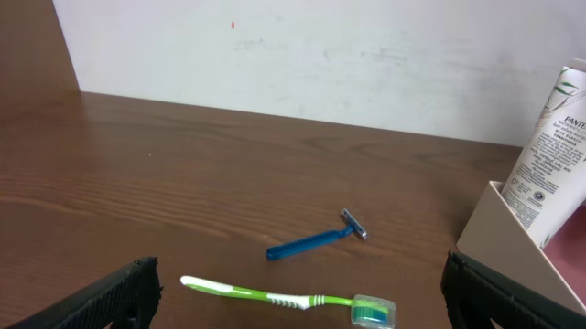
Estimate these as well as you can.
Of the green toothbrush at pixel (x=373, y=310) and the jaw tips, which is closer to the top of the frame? The jaw tips are nearer the top of the frame than the green toothbrush at pixel (x=373, y=310).
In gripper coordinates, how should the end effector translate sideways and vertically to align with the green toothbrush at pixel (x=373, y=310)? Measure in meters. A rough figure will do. Go 0.07 m right and 0.15 m down.
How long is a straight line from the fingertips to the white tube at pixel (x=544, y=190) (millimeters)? 255 mm, roughly.
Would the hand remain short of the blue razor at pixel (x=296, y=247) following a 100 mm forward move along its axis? Yes
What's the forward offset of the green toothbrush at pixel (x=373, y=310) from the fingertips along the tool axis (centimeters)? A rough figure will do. The green toothbrush at pixel (x=373, y=310): 10 cm.
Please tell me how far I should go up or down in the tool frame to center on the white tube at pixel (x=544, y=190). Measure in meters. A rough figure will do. Move 0.05 m down.
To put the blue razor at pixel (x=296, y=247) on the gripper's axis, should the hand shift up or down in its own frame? Shift down.
